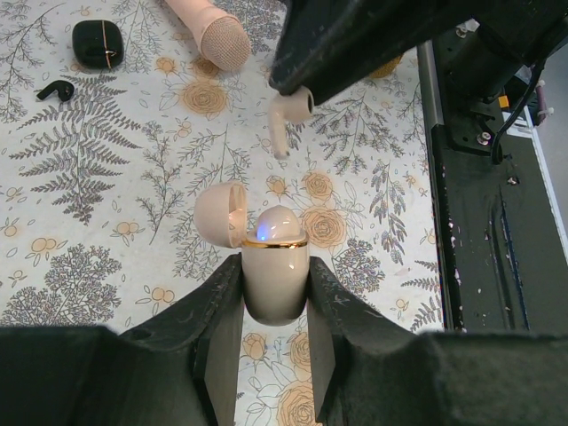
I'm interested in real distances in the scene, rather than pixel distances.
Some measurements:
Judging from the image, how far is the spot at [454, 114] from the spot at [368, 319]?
39.8 centimeters
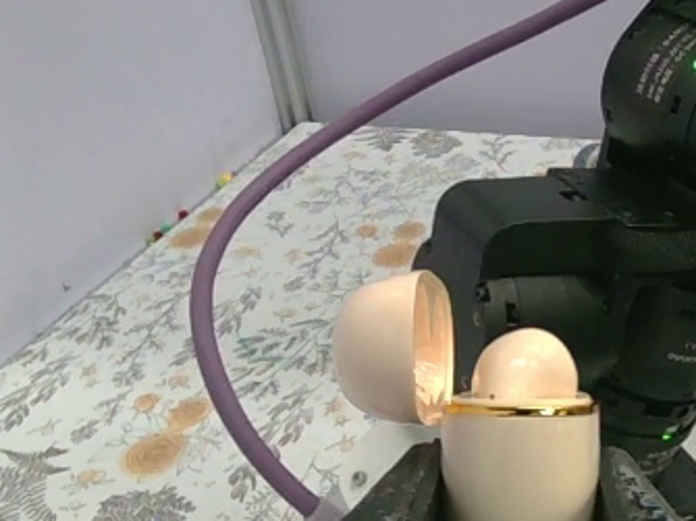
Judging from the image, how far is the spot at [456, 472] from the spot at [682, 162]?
19.2 centimeters
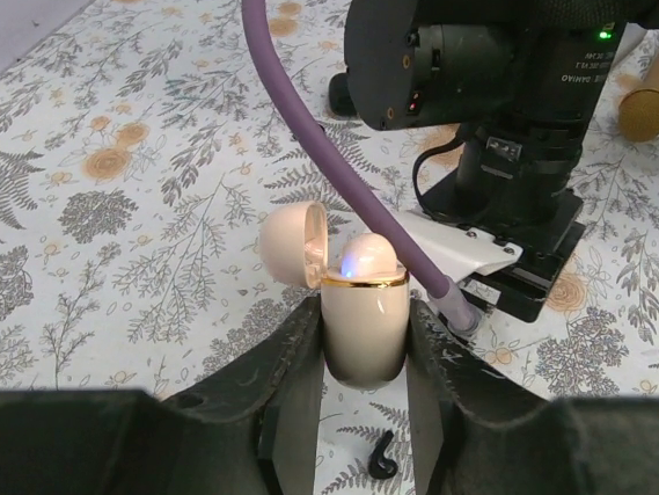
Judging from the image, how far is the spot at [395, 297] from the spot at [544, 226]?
16.6 centimeters
